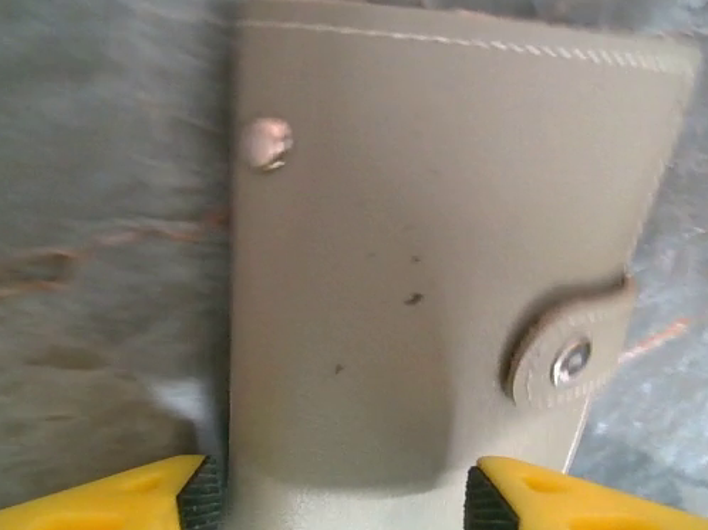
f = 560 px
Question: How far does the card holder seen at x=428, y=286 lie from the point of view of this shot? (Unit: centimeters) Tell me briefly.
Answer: Roughly 8.3 centimeters.

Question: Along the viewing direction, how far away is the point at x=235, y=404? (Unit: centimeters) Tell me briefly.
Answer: Approximately 8.7 centimeters.

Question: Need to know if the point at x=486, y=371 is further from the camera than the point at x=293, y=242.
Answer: yes

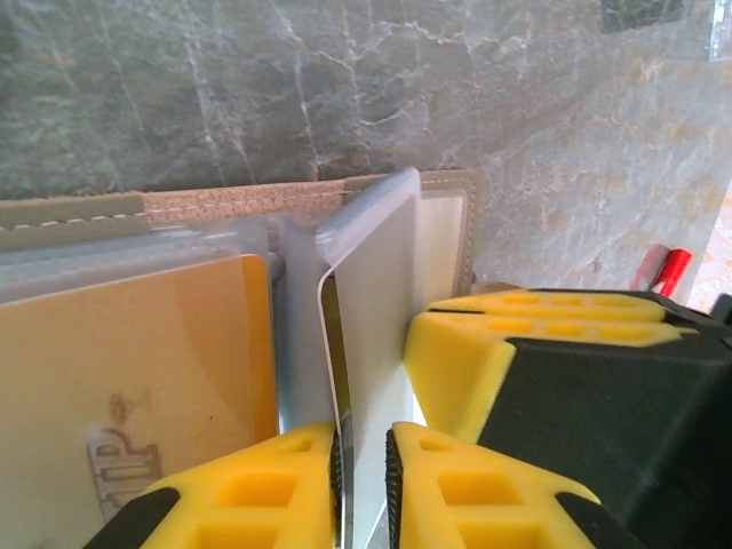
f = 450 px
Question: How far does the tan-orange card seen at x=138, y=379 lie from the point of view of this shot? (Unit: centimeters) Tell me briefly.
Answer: Roughly 7.1 centimeters.

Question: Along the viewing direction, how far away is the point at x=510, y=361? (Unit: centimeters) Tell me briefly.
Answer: Approximately 9.3 centimeters.

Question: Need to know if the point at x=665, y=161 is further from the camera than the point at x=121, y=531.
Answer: yes

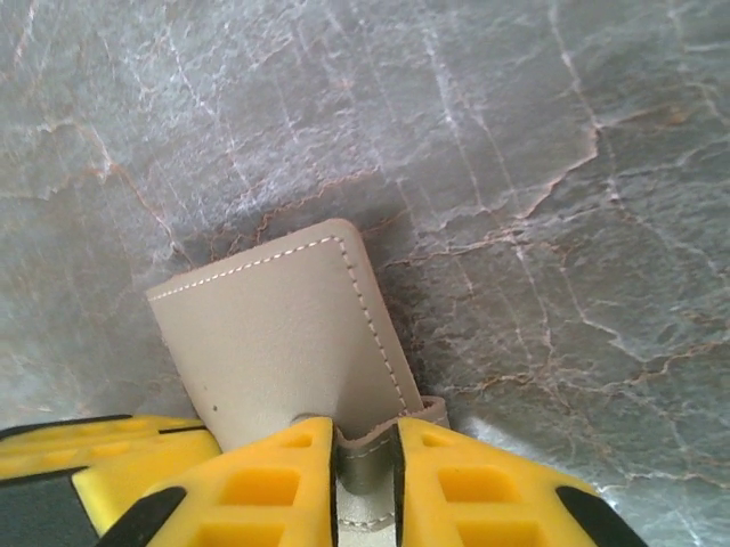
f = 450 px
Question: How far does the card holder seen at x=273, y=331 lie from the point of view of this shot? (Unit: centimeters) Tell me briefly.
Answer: Roughly 10.1 centimeters.

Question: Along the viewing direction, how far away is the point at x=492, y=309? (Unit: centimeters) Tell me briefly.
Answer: Approximately 9.1 centimeters.

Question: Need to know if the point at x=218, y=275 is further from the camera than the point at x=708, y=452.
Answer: yes

